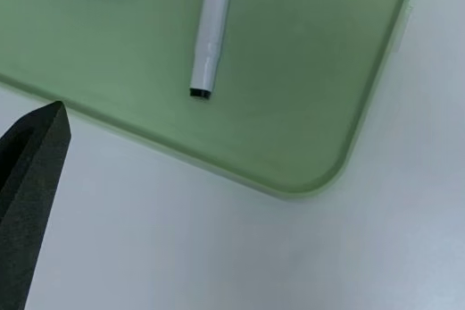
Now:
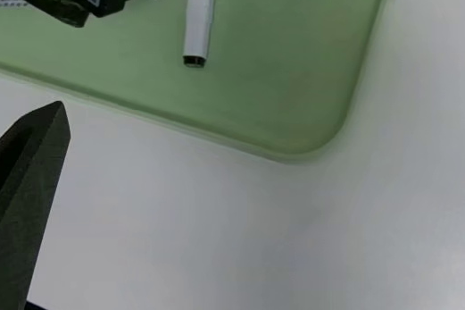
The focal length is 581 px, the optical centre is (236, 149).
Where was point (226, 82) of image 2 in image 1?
[230, 117]
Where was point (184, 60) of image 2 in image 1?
[190, 92]
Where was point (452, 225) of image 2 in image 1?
[437, 271]
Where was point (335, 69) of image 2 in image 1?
[336, 112]
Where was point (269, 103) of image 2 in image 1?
[270, 139]
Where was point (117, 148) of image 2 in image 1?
[118, 171]
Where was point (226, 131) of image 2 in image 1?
[226, 164]
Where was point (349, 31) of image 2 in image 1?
[352, 77]
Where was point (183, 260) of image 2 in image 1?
[177, 285]
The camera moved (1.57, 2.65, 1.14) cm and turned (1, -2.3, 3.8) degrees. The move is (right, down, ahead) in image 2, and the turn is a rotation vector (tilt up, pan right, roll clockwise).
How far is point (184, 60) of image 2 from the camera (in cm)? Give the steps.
Same point in image 1: (190, 92)
Lens distortion: small
With the camera's turn undone = (190, 92) rotated by (-1, 2.3, -3.8) degrees = (210, 105)
Parallax in y = 105 − 60 = 45 px
Pixels from centre = 105 − 149 = -44 px
Depth = (focal length × move down − pixels from centre × move ahead) ÷ parallax = (581 × 2.65 − (-44) × 1.14) ÷ 45 = (1539.65 − (-50.16)) ÷ 45 = 1589.81 ÷ 45 = 35.3 cm
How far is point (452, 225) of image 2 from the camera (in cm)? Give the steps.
Same point in image 1: (437, 271)
Lens distortion: small
With the camera's turn undone = (437, 271) rotated by (-1, 2.3, -3.8) degrees = (472, 269)
Parallax in y = 269 − 225 = 44 px
Pixels from centre = 269 − 149 = 120 px
Depth = (focal length × move down − pixels from centre × move ahead) ÷ parallax = (581 × 2.65 − 120 × 1.14) ÷ 44 = (1539.65 − 136.8) ÷ 44 = 1402.85 ÷ 44 = 31.9 cm
